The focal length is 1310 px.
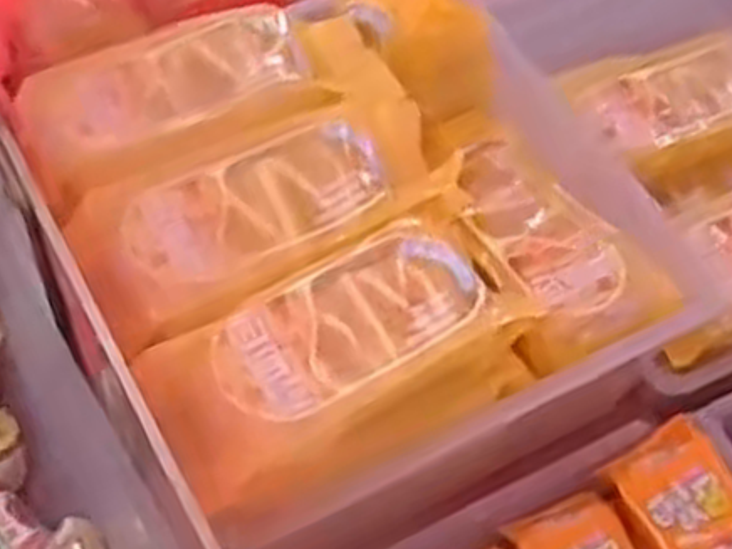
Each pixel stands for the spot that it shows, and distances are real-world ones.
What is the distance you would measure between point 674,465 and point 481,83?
0.24 m

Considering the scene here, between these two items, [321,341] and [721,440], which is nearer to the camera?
[321,341]

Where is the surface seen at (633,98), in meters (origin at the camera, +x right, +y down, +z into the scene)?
(0.174, -0.115, 0.863)

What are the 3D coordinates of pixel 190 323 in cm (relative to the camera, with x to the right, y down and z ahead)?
(-8.4, 2.3, 62.0)

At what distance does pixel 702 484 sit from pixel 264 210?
271 millimetres

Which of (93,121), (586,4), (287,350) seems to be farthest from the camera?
(586,4)

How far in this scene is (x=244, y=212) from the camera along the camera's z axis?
2.108 feet

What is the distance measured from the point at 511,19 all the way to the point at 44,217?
0.56 metres

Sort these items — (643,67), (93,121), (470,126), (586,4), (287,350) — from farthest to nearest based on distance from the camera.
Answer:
(586,4)
(643,67)
(470,126)
(93,121)
(287,350)

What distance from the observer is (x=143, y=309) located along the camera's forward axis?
61.5 centimetres

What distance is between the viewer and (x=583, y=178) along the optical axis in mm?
743

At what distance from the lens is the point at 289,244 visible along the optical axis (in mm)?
636

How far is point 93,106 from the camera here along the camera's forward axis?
0.68 m

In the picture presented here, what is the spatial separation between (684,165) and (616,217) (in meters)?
0.14

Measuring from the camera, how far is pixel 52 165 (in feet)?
2.20

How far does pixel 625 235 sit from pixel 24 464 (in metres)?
0.36

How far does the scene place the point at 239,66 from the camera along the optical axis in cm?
69.2

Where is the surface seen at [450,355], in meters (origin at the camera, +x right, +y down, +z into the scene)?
(0.040, 0.038, 0.620)

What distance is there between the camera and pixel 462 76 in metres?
0.77

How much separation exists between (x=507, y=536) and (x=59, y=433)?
0.819ft

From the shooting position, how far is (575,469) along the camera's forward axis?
2.314 feet

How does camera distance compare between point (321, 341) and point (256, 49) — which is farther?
point (256, 49)

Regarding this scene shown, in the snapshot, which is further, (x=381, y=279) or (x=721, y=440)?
(x=721, y=440)
